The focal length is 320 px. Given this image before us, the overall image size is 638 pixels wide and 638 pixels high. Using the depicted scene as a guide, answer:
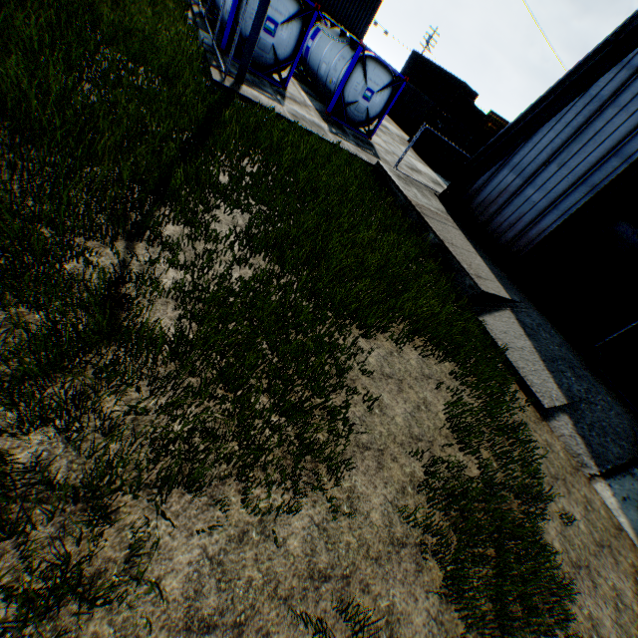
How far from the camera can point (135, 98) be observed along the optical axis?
5945mm

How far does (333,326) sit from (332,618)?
329 centimetres

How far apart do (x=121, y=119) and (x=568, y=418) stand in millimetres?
10435

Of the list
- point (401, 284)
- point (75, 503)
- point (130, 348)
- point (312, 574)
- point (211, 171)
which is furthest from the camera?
point (401, 284)

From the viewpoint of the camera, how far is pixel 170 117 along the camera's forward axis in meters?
6.49

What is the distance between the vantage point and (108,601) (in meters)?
1.98

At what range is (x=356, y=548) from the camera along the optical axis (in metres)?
3.06

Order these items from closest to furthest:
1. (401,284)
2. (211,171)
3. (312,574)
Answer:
(312,574) → (211,171) → (401,284)

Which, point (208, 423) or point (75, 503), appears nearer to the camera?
point (75, 503)

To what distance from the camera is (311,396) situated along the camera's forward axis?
3.82 metres

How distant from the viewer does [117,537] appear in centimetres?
226

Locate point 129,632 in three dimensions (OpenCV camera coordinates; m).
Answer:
(-1.20, 1.97, 2.01)

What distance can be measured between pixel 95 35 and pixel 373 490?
420 inches

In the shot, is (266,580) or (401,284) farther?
(401,284)

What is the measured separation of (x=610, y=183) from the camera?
29.0ft

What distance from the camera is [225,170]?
669 centimetres

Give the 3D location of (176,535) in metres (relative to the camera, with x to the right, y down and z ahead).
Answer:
(-1.08, 1.65, 2.43)

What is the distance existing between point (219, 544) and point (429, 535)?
2344 mm

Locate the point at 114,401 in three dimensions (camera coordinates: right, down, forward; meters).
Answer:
(-1.80, 0.72, 2.81)

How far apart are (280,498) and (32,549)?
177cm

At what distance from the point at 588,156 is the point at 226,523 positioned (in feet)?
42.4

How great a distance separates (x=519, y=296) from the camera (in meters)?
9.72

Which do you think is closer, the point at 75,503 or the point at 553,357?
the point at 75,503
